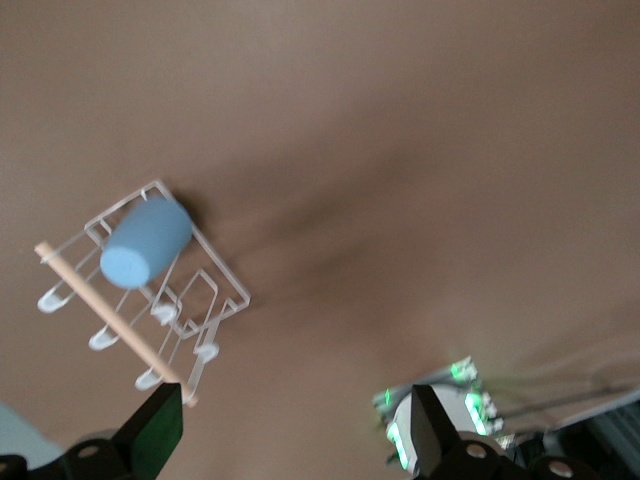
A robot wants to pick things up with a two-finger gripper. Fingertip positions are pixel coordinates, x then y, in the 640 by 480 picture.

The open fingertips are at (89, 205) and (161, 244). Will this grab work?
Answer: No

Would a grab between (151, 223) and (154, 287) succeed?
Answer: Yes

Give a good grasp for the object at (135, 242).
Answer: [[104, 228], [168, 274]]

